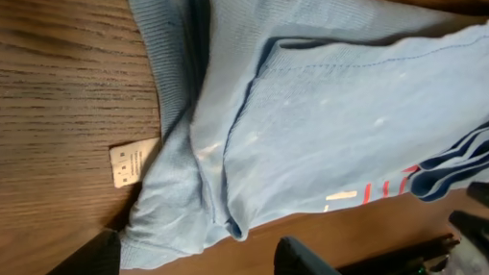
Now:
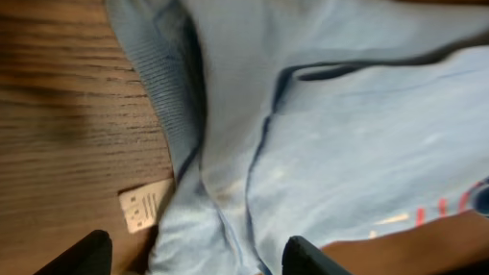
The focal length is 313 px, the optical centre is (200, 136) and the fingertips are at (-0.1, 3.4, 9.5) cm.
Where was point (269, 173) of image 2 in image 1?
[246, 136]
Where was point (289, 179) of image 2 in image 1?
[261, 144]
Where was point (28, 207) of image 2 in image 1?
[26, 153]
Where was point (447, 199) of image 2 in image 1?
[390, 181]
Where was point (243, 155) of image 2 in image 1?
[227, 114]
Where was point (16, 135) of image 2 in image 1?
[27, 80]
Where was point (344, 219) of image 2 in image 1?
[303, 190]
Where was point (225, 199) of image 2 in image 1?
[206, 156]
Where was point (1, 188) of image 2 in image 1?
[5, 132]
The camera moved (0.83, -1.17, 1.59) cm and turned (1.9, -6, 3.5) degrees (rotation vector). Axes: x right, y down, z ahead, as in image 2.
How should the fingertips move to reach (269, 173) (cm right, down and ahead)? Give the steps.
Match in image 1: (246, 136)
Lens distortion: small
Without the rotation = (246, 136) rotated by (-1.9, 6, -3.5) degrees = (280, 143)
Shift in y = 143 − 173 = -30 px
Pixels from centre = 143 − 136 = 7 px
Depth = (focal length × move down − pixels from centre × move ahead) ÷ shift = (313 × (-1.17) − 7 × 1.59) ÷ (-30) = (-366.21 − 11.13) ÷ (-30) = -377.34 ÷ (-30) = 12.6 cm
Right of the camera = (x − centre x) × depth ÷ focal length = (269 − 200) × 12.6 ÷ 313 = 2.8 cm
Down from the camera = (y − centre y) × depth ÷ focal length = (173 − 136) × 12.6 ÷ 313 = 1.5 cm
Offset = (right, down, depth) − fingertips = (2.8, 1.5, 12.6) − (-0.1, 3.4, 9.5) = (2.9, -1.9, 3.1) cm
Would the fingertips close on that exact spot? no
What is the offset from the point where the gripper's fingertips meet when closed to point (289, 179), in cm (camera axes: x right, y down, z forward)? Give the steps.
Match in image 1: (261, 144)
Lens distortion: small
Without the rotation = (261, 144) rotated by (-1.9, 6, -3.5) degrees = (297, 150)
Shift in y = 150 − 179 = -29 px
Pixels from centre = 150 − 136 = 14 px
Depth = (focal length × move down − pixels from centre × move ahead) ÷ shift = (313 × (-1.17) − 14 × 1.59) ÷ (-29) = (-366.21 − 22.26) ÷ (-29) = -388.47 ÷ (-29) = 13.4 cm
Right of the camera = (x − centre x) × depth ÷ focal length = (289 − 200) × 13.4 ÷ 313 = 3.8 cm
Down from the camera = (y − centre y) × depth ÷ focal length = (179 − 136) × 13.4 ÷ 313 = 1.8 cm
Offset = (right, down, depth) − fingertips = (3.8, 1.8, 13.4) − (-0.1, 3.4, 9.5) = (3.9, -1.6, 3.9) cm
Would the fingertips close on that exact spot? no
